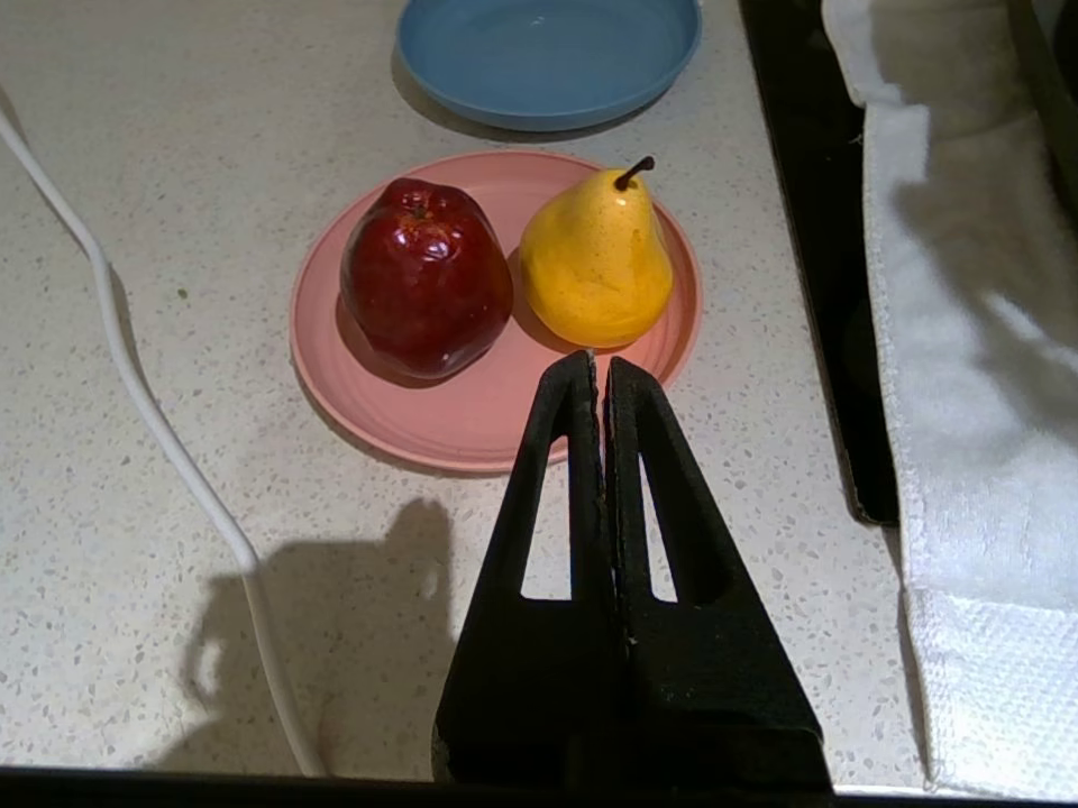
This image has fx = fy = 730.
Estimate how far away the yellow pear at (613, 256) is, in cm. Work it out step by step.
Physical span ≈ 6.4 cm
Endpoints: (521, 273), (668, 247)
Apparent span = √((668 − 521)² + (273 − 247)²) = 149 px
Distance from the camera = focal length × physical span ÷ apparent span = 730 × 6.4 ÷ 149 = 31.4 cm
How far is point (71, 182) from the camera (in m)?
0.432
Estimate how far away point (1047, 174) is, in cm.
37.8
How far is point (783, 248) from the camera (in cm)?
38.7
